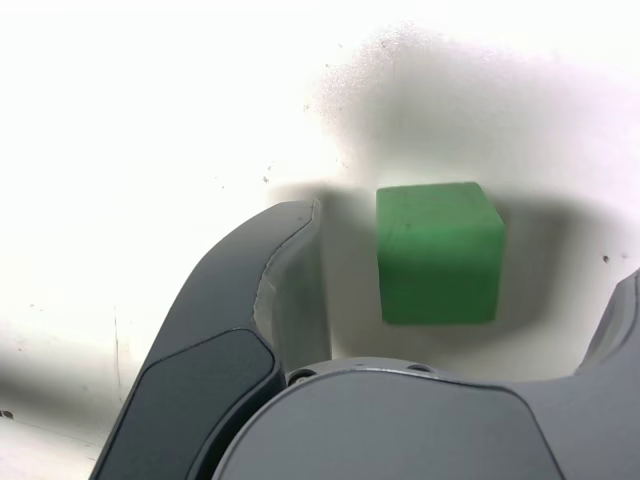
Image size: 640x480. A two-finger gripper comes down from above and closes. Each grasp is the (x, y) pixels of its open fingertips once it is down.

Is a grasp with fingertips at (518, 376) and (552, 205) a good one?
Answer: No

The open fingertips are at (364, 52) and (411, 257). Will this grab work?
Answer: No

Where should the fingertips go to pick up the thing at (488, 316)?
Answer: [[351, 241], [512, 235]]

